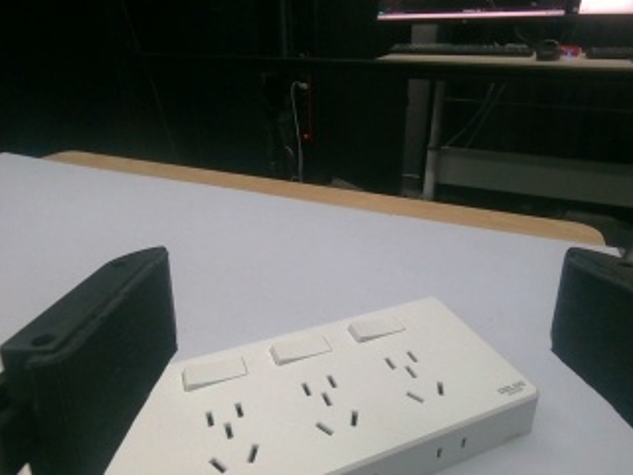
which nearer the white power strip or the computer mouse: The white power strip.
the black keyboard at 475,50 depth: 55.3 inches.
